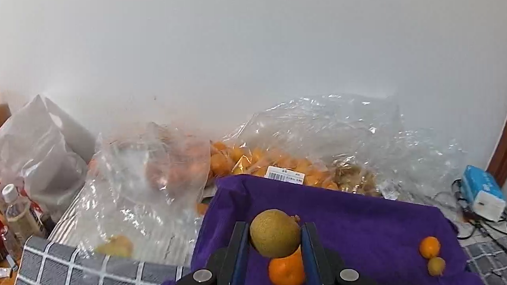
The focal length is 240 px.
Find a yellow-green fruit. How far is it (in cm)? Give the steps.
Pixel: (275, 232)
Edges: (250, 233), (300, 233)
Apparent span = 300 - 250 = 50 px
Actual span ≈ 2.4 cm
Depth = focal length · actual span / apparent span = 240 · 2.4 / 50 = 11.5 cm
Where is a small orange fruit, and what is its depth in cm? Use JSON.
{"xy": [430, 247], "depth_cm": 27.2}
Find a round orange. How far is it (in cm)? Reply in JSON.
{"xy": [286, 272], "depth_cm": 21.8}
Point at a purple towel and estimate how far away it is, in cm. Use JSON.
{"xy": [376, 234], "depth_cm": 31.6}
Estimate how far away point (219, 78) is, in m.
0.393
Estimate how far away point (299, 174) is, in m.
0.361
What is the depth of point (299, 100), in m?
0.354
